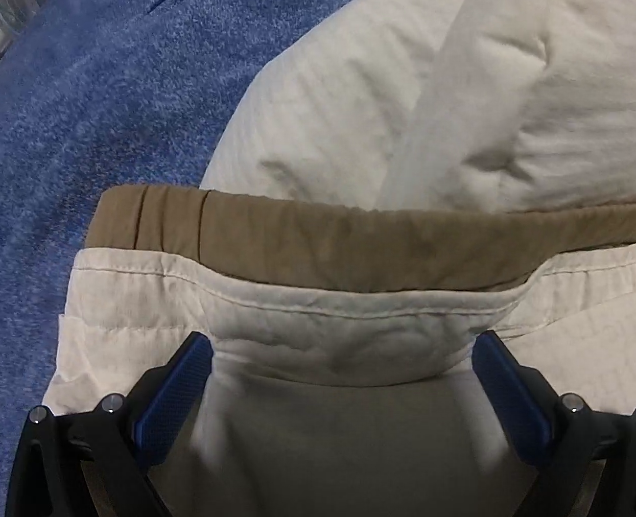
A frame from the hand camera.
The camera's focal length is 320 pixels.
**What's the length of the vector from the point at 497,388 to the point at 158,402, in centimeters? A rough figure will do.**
10 cm

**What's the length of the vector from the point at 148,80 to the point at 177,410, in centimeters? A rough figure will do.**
17 cm

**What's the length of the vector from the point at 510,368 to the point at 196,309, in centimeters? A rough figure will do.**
11 cm

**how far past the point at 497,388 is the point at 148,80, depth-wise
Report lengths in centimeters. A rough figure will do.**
6 cm

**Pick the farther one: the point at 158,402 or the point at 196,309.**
the point at 196,309

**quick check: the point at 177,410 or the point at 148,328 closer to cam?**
the point at 177,410

